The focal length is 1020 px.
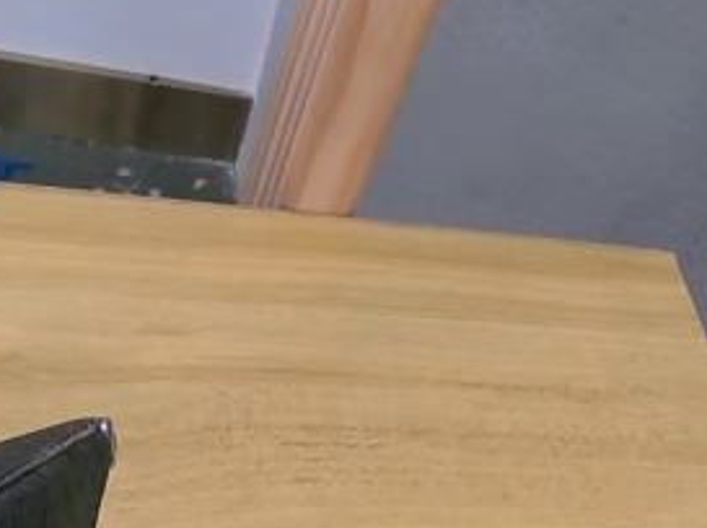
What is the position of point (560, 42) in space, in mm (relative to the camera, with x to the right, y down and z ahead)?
(128, -136, 629)

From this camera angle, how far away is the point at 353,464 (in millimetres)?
209

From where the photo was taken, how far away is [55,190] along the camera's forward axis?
24.0 cm

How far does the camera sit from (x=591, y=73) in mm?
637

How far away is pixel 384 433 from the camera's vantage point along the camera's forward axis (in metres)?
0.216

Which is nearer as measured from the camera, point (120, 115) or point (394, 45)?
point (394, 45)

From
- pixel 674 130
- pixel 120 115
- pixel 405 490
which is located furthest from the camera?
pixel 120 115

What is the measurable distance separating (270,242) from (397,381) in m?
0.048

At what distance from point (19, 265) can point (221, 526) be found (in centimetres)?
7.5

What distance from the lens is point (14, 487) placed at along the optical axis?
0.080 metres

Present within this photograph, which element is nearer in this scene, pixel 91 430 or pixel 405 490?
pixel 91 430

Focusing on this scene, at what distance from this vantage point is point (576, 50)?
62.8 cm

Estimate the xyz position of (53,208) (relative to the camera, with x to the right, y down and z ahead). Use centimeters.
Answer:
(-6.9, -1.3, 23.5)

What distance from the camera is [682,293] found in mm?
275

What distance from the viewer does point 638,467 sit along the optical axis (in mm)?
229

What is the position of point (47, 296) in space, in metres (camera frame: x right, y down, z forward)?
(-0.066, 0.007, 0.219)

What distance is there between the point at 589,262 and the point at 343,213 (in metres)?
0.068

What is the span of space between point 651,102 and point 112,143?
0.741 m

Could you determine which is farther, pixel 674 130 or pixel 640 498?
pixel 674 130

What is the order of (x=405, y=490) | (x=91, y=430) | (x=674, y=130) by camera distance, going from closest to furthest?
1. (x=91, y=430)
2. (x=405, y=490)
3. (x=674, y=130)

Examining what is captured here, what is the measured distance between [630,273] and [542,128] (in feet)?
1.364

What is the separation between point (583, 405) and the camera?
0.776ft

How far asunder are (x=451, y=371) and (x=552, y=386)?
25 millimetres
